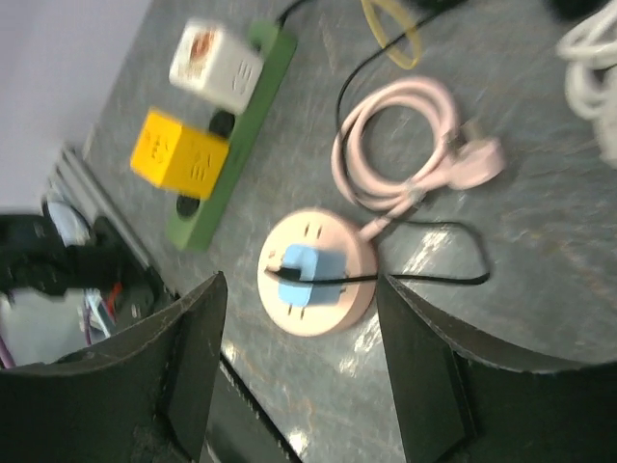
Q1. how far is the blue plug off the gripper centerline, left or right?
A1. 0.5 centimetres to the right

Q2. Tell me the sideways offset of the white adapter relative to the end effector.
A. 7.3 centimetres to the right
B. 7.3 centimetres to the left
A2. B

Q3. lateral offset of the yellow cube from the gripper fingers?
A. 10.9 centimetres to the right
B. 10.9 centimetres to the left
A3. B

